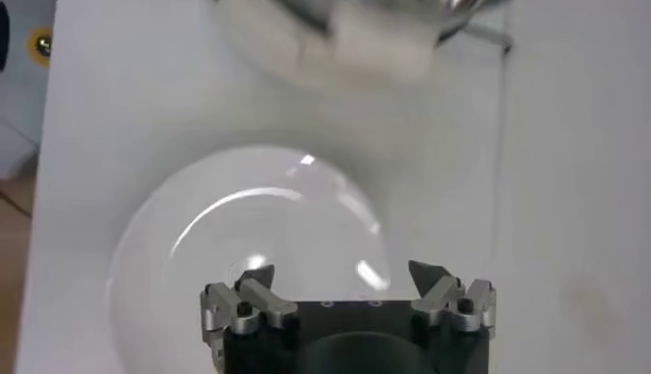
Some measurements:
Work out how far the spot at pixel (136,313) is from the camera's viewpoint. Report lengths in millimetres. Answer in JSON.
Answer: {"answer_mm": 336}
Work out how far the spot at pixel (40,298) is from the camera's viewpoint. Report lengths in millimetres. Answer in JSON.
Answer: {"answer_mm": 321}
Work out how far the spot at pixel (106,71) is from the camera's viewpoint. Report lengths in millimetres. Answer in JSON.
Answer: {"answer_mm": 342}
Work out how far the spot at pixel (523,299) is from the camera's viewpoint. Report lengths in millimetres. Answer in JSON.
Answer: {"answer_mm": 524}
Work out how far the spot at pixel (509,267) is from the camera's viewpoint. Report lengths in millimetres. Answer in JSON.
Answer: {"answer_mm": 532}
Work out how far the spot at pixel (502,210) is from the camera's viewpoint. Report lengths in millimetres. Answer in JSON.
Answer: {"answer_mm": 538}
